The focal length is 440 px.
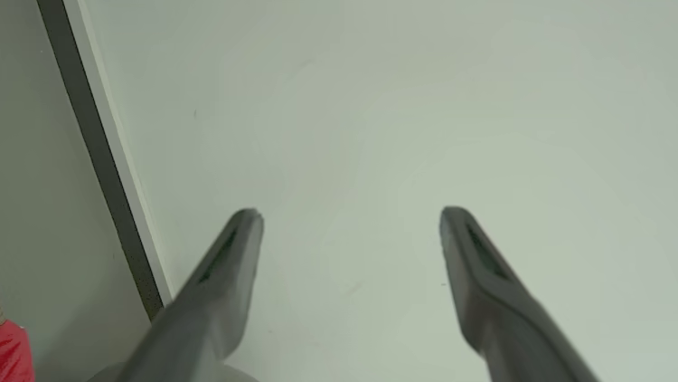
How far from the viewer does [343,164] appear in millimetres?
705

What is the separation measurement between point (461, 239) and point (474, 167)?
2.045 ft

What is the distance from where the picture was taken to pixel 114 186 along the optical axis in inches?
29.81

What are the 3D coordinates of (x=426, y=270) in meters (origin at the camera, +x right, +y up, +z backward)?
(0.157, -0.142, -0.797)

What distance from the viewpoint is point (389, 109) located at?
653mm

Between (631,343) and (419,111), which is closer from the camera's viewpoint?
(419,111)

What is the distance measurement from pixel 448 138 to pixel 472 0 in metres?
0.197

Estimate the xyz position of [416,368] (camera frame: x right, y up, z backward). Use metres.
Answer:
(0.163, -0.374, -0.930)

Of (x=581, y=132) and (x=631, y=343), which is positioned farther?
(x=631, y=343)

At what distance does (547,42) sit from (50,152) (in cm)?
72.9

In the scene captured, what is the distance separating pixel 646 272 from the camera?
29.59 inches

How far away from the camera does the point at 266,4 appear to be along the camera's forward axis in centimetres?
59.4

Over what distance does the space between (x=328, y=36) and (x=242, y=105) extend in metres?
0.168

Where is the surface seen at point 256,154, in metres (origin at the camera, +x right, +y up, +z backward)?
(-0.133, 0.059, -0.711)

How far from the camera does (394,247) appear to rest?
0.778m

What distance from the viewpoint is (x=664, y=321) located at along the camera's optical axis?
798 mm

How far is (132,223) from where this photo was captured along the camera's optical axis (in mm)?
792

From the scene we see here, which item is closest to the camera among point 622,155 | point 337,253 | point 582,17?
point 582,17

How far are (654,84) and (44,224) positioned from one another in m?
0.893

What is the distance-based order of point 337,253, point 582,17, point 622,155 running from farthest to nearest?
point 337,253
point 622,155
point 582,17

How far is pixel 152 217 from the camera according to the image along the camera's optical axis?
79.6 cm

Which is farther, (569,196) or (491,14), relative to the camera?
(569,196)

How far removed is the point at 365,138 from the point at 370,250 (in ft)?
0.703
